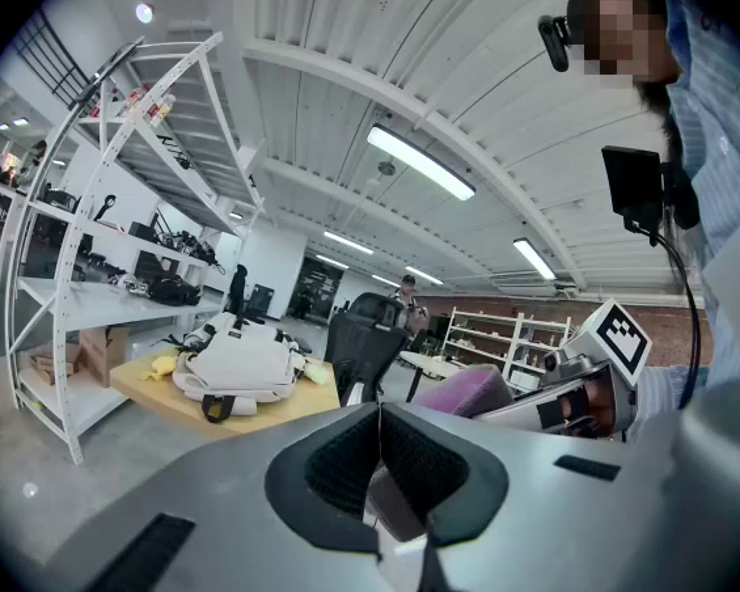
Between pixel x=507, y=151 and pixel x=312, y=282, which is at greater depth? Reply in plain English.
Farther: pixel x=312, y=282
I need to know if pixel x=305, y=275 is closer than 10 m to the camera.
yes
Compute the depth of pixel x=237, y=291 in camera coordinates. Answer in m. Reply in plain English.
2.47 m or so.
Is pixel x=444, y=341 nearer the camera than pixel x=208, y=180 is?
no
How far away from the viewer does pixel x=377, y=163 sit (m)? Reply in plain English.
2.35 m, roughly.
